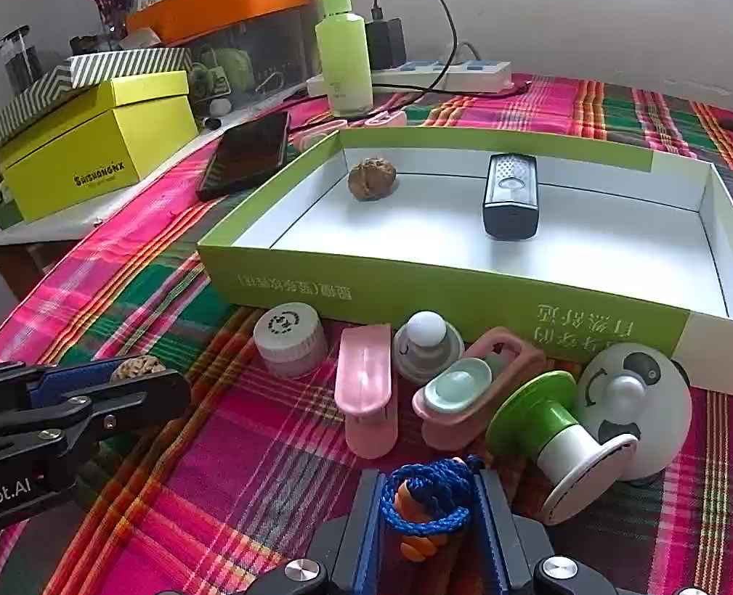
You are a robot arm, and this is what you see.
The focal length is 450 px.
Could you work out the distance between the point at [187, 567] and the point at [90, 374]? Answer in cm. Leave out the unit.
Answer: 9
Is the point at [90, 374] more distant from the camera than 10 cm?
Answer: yes
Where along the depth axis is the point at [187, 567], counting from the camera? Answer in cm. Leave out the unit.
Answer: 12
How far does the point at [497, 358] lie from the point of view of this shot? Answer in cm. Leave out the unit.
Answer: 14
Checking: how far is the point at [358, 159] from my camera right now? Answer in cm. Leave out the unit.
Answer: 30
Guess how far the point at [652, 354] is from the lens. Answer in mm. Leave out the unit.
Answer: 120
